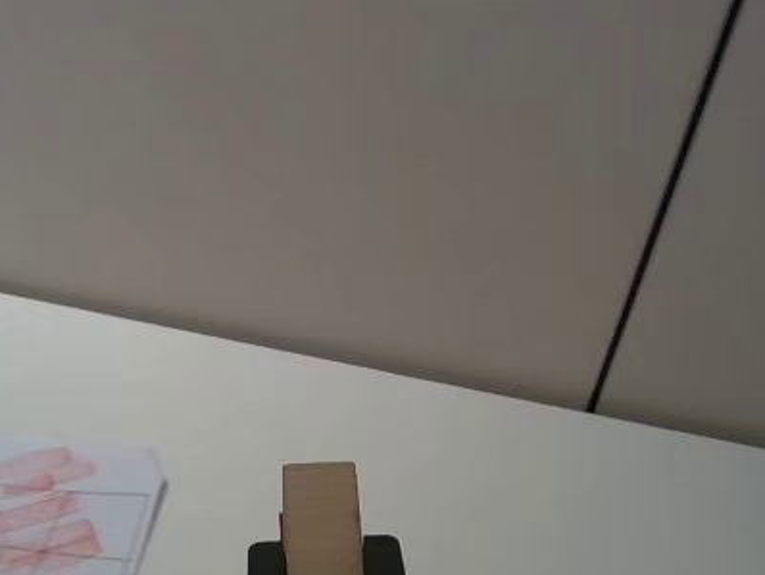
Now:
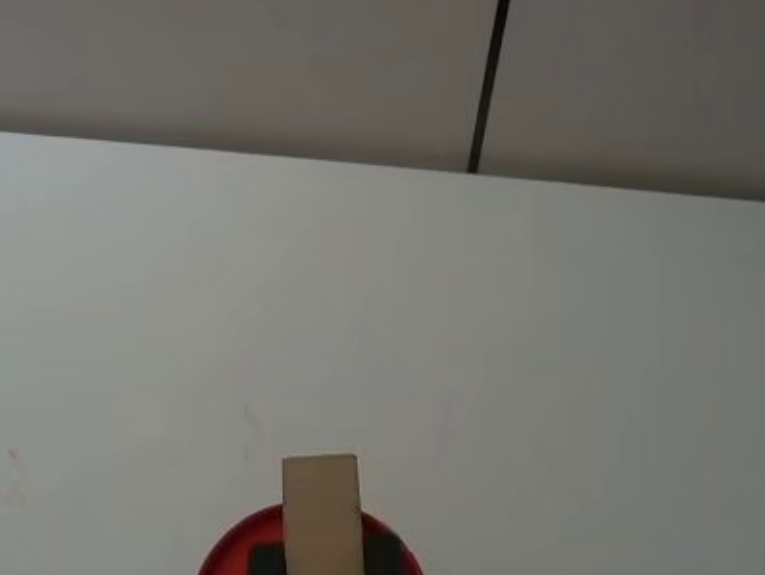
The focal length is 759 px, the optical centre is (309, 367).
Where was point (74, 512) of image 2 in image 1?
out of view
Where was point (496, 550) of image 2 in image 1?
out of view
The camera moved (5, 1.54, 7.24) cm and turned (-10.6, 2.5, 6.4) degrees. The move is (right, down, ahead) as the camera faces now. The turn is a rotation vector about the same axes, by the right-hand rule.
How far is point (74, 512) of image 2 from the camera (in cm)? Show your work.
Same point in image 1: out of view, so can't triangulate
Depth ≈ 23.9 cm
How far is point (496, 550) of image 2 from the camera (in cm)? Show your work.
Same point in image 1: out of view, so can't triangulate
Depth ≈ 23.3 cm
